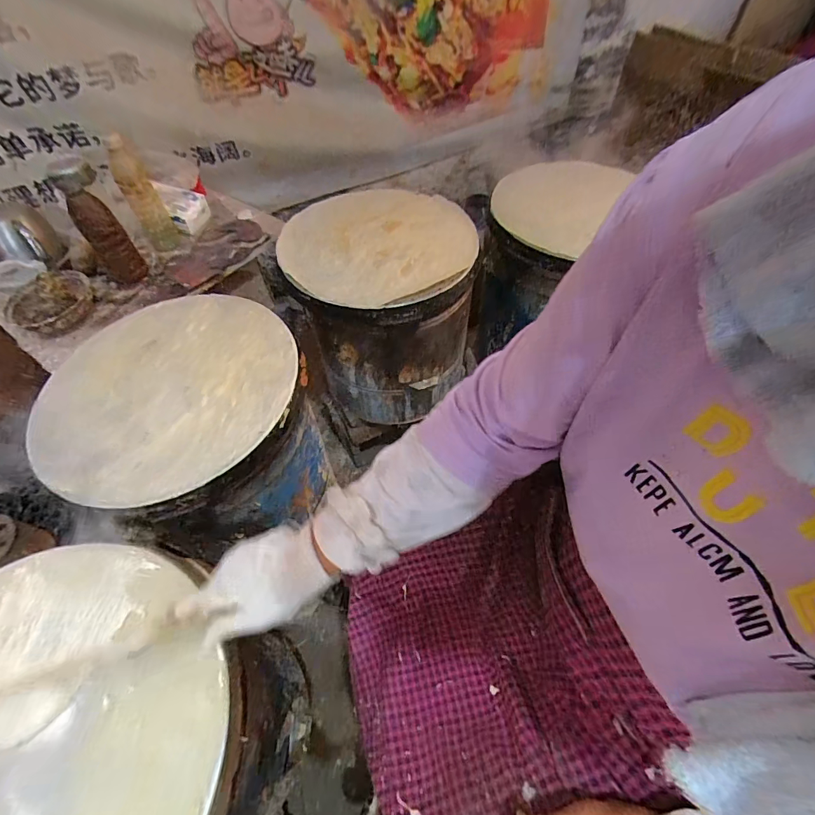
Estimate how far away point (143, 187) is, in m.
0.787
